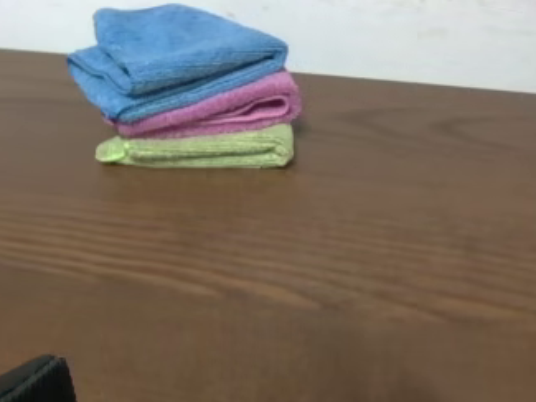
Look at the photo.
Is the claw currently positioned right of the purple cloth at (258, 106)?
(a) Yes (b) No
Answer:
a
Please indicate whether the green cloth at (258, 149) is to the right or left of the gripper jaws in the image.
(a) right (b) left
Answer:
b
